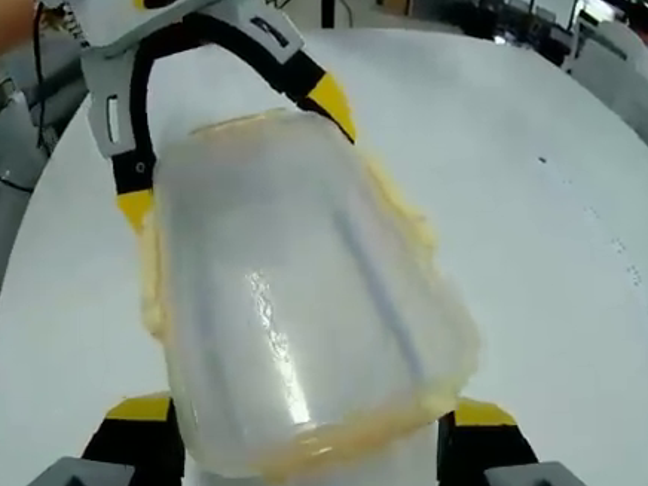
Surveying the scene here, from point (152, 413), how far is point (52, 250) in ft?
0.758

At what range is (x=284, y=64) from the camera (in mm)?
159

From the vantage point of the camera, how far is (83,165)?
0.912 feet

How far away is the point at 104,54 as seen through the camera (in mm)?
108

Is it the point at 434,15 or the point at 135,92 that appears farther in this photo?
the point at 434,15

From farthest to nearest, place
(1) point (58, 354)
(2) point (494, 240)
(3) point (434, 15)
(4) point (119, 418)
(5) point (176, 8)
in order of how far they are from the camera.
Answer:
(3) point (434, 15), (2) point (494, 240), (1) point (58, 354), (5) point (176, 8), (4) point (119, 418)

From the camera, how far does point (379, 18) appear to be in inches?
138.45

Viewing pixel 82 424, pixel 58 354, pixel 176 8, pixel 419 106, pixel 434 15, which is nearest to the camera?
pixel 176 8

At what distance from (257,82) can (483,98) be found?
320 millimetres

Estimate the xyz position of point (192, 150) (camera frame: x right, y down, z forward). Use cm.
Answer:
(-7.5, -5.4, 16.6)

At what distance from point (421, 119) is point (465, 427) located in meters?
0.321

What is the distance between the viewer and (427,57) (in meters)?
0.478

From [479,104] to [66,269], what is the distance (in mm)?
506

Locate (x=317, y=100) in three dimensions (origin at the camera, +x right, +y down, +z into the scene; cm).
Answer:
(-0.3, -8.5, 17.3)

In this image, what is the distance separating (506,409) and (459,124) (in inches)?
11.88

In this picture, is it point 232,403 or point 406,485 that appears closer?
point 232,403

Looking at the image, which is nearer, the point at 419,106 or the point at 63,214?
the point at 63,214

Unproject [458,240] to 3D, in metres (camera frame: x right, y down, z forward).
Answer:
(0.100, -0.003, 0.220)

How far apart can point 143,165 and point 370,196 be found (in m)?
0.120

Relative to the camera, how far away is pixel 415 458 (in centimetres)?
13.2

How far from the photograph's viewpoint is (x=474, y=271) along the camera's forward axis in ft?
0.669

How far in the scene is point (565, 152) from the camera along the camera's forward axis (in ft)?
1.057

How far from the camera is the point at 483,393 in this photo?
152mm
